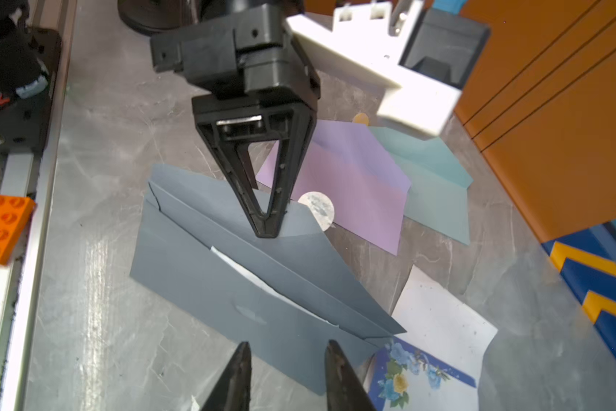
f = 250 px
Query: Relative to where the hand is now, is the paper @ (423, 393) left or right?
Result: Right.
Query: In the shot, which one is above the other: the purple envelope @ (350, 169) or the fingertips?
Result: The purple envelope @ (350, 169).
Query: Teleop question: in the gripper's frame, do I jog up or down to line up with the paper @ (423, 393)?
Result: Down.
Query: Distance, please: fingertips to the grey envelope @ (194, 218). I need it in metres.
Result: 0.122 m.
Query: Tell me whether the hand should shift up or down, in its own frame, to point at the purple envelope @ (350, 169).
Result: Down.
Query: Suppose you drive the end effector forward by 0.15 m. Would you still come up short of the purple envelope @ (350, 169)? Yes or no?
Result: Yes.
